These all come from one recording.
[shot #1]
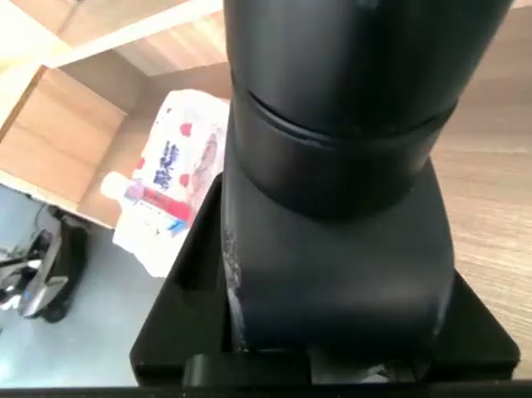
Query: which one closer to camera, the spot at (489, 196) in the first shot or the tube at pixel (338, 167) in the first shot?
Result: tube at pixel (338, 167) in the first shot
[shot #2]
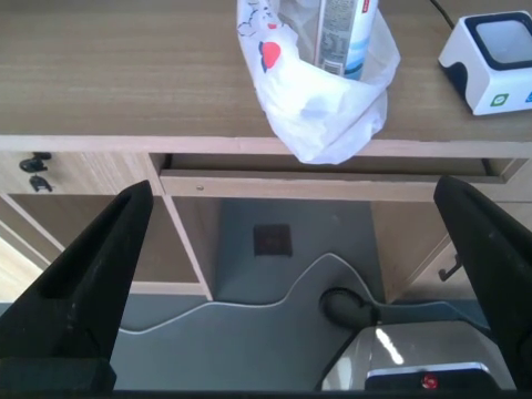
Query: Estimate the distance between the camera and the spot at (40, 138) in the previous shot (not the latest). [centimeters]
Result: 95.5
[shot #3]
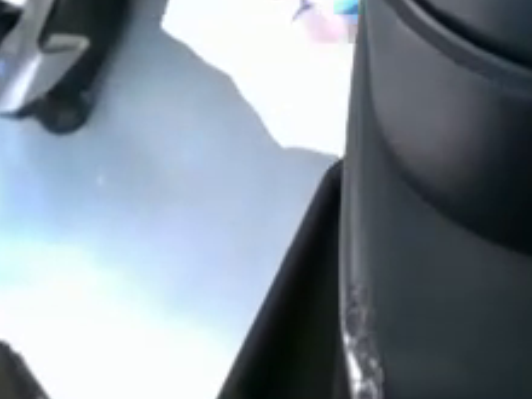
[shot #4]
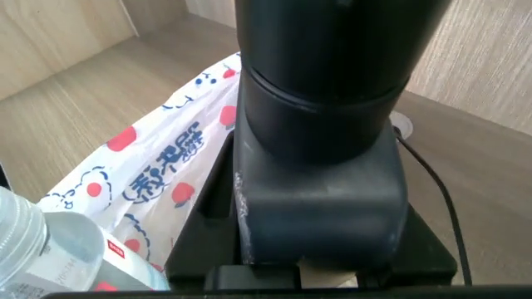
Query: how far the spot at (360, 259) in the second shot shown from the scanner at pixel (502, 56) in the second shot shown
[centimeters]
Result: 71.8
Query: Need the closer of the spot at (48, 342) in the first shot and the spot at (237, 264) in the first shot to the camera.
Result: spot at (237, 264) in the first shot
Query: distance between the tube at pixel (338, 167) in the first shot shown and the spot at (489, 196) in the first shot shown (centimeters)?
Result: 43.7
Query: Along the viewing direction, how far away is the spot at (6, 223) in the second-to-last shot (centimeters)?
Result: 251.7
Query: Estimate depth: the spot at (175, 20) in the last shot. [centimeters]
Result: 63.6
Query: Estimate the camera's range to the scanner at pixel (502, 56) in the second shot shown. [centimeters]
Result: 41.6
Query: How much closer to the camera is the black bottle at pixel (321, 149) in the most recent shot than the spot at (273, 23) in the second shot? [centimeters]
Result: 29.7
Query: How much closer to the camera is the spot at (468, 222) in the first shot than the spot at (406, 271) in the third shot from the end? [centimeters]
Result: 42.0
